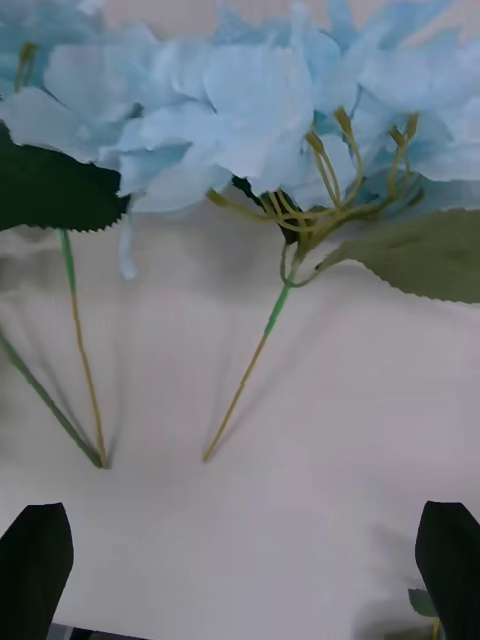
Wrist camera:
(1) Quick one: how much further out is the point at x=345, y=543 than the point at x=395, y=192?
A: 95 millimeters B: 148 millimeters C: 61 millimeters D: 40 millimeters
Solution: A: 95 millimeters
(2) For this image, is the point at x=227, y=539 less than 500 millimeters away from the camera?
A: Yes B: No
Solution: A: Yes
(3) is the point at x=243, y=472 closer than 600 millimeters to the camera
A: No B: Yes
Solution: B: Yes
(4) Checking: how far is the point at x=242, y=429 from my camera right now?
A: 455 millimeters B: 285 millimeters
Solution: B: 285 millimeters
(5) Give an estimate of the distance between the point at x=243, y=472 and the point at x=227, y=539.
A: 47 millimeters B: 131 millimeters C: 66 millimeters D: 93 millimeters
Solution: C: 66 millimeters
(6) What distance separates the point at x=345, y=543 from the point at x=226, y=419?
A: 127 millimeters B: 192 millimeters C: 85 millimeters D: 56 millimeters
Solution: A: 127 millimeters
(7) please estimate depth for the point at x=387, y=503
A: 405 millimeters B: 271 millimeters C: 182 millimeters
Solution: B: 271 millimeters
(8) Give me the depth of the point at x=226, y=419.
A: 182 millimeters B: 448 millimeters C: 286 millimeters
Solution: C: 286 millimeters
